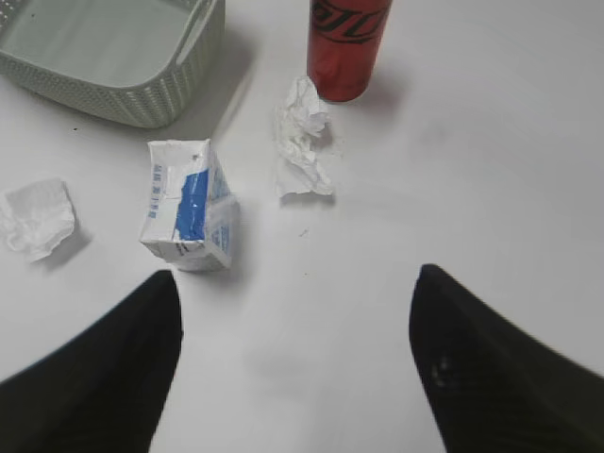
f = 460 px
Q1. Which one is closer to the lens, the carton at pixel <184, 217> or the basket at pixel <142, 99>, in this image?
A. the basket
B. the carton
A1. B

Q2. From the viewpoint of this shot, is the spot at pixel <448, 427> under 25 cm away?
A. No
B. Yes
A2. B

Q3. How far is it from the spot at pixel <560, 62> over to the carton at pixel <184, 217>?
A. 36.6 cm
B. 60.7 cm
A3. A

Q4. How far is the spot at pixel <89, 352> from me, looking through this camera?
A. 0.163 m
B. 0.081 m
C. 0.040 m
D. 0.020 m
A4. B

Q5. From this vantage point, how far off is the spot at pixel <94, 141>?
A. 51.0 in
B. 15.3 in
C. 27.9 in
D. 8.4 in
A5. B

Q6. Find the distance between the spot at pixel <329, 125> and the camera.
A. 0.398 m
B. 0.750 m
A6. A

